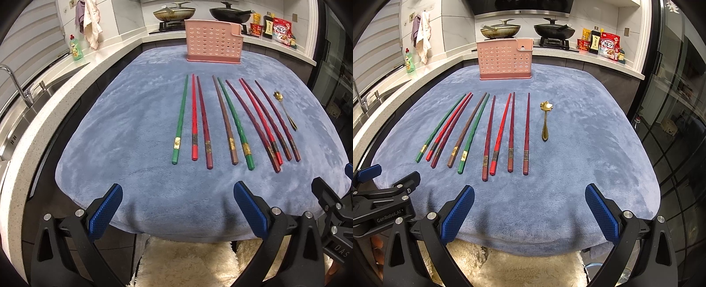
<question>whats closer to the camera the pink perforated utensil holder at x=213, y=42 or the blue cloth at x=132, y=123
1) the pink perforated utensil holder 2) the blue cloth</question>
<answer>2)</answer>
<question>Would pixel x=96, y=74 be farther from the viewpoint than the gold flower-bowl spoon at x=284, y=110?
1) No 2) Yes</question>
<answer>2)</answer>
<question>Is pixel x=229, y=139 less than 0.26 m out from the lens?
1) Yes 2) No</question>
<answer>1)</answer>
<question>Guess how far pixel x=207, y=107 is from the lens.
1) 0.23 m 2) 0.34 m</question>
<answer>1)</answer>
